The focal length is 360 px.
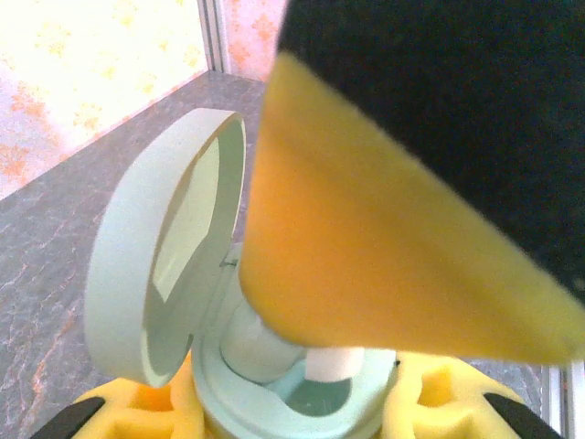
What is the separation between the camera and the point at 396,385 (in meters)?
0.07

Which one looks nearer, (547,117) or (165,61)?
(547,117)

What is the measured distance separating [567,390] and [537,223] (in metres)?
0.42

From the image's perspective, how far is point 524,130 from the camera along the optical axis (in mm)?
26

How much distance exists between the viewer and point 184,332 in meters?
0.08

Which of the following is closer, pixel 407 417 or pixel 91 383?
pixel 407 417

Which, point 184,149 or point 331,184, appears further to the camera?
point 184,149

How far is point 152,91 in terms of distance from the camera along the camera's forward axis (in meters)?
0.72

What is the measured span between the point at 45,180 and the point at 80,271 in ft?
0.69

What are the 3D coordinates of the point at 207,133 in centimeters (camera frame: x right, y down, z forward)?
(-1.5, -1.7, 6.9)

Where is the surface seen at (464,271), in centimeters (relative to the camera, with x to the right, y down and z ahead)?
(1.5, 0.4, 3.0)

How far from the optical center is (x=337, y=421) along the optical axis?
6.6 centimetres

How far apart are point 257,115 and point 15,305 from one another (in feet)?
1.56

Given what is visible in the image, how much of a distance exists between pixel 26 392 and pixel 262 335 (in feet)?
1.26

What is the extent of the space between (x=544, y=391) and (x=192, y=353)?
0.39m

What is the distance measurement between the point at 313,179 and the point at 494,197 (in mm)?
15

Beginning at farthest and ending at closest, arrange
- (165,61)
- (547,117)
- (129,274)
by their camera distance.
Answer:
(165,61) > (129,274) > (547,117)

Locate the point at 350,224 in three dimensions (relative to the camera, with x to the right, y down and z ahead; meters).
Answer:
(0.006, 0.000, 0.033)

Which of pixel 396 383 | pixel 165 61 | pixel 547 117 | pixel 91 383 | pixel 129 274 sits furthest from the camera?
pixel 165 61

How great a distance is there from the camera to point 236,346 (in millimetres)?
68

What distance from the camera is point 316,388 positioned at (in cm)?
6.7

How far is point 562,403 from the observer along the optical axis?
32.5cm

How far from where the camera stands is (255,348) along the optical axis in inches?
2.57
